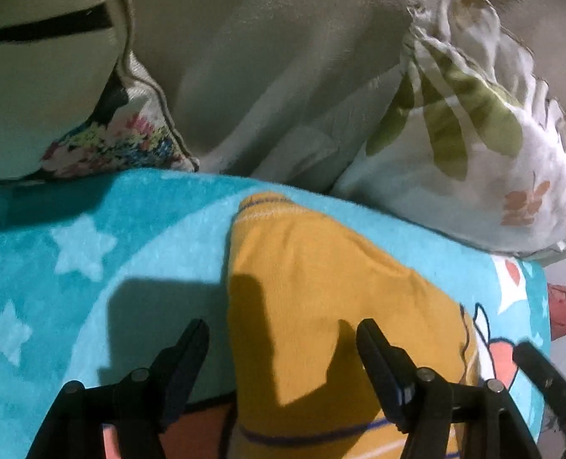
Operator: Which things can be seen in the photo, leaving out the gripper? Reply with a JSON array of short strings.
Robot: ["mustard-yellow cloth with dark stripes", "turquoise sheet with white stars", "white fabric with green leaf print", "floral-print fabric", "plain grey fabric"]
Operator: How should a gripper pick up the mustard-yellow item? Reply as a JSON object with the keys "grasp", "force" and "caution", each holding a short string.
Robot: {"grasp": "pinch a fold or edge of the fabric", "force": "gentle but firm", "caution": "avoid catching the sheet underneath"}
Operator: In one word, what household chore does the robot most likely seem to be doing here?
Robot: Laundry
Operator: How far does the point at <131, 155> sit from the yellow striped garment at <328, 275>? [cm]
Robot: The 3D distance between the yellow striped garment at <328, 275> and the point at <131, 155> comes to 17.4 cm.
